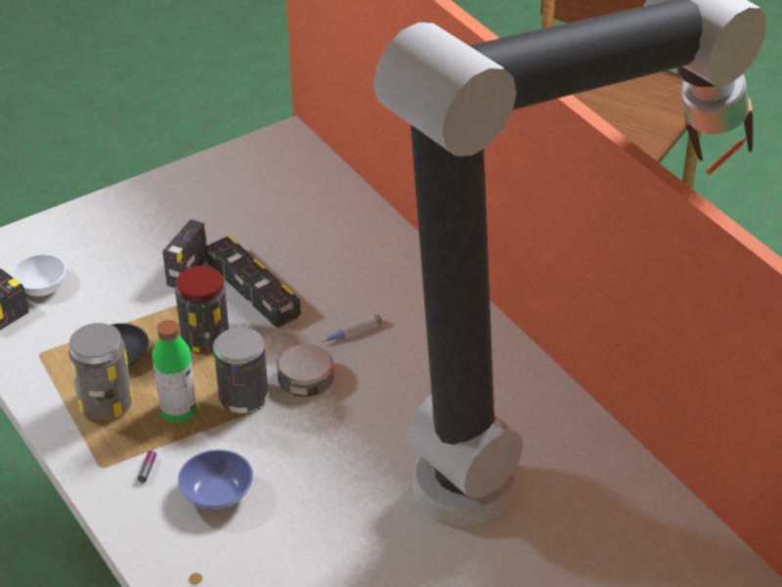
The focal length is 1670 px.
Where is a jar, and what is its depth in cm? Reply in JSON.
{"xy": [100, 371], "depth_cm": 237.7}
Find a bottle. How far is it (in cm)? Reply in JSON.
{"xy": [173, 374], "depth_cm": 238.0}
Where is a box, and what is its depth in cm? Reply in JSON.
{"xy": [185, 250], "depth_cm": 263.7}
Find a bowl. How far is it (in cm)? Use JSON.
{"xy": [40, 273], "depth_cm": 268.6}
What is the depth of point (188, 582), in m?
2.226
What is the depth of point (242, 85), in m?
4.480
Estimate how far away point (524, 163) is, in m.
2.391
